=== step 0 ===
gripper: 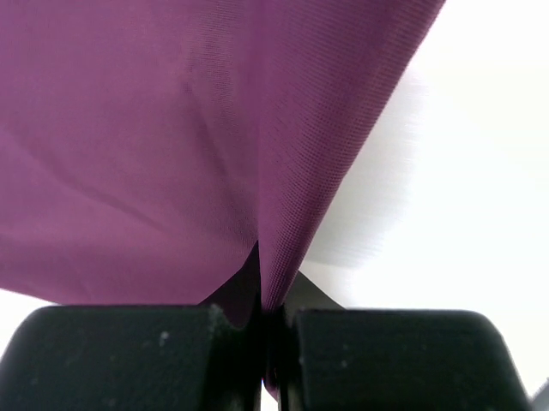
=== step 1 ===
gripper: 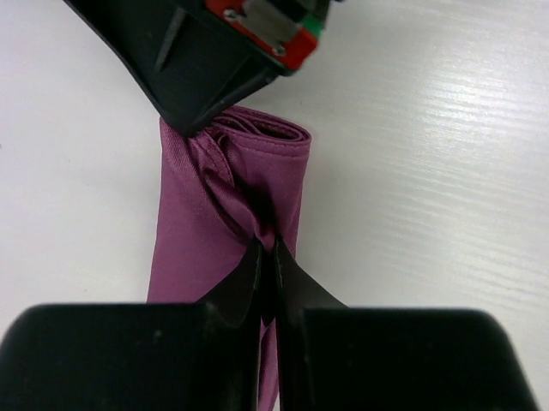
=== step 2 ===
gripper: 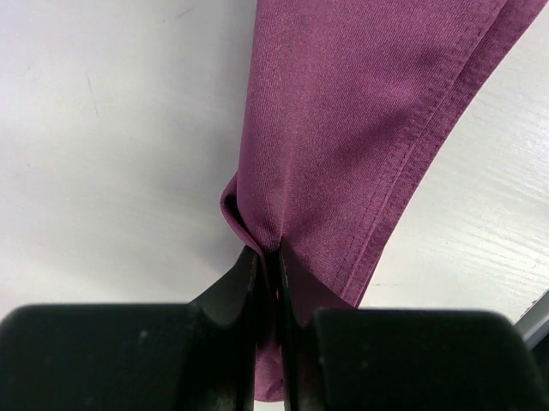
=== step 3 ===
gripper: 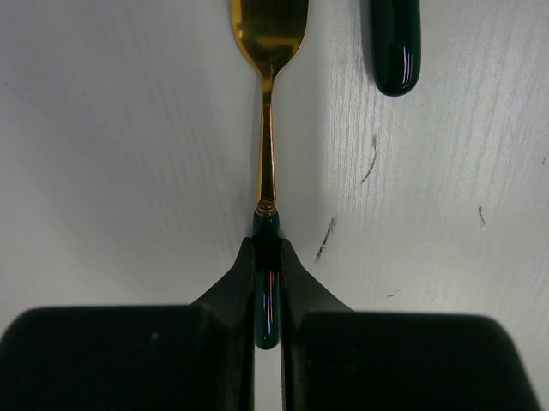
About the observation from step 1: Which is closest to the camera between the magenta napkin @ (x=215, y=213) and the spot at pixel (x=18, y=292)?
magenta napkin @ (x=215, y=213)
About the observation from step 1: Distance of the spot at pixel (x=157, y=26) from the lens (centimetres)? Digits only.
9.6
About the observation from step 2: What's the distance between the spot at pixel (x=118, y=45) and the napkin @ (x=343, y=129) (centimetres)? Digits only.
10.2
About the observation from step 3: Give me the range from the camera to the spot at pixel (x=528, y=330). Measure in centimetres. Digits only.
16.9
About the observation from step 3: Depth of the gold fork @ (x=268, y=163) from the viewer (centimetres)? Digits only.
12.6
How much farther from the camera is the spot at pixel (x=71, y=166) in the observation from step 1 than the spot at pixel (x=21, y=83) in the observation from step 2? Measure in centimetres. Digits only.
4.1
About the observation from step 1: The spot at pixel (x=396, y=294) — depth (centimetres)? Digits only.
15.9
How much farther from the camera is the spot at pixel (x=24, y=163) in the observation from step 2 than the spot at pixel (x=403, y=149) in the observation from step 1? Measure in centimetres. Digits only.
2.4
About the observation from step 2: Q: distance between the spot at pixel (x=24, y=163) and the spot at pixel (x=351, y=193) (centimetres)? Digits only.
16.1
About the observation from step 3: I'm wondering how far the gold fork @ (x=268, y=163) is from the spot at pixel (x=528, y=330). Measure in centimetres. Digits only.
15.9
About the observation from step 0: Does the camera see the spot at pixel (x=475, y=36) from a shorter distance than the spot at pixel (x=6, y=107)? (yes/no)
yes
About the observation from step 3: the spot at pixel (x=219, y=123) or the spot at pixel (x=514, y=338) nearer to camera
spot at pixel (x=219, y=123)
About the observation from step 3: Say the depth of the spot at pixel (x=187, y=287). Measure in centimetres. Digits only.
16.7
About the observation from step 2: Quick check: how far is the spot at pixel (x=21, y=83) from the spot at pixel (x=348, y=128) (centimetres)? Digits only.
14.7
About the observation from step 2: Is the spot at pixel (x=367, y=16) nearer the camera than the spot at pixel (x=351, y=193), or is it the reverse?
spot at pixel (x=367, y=16)
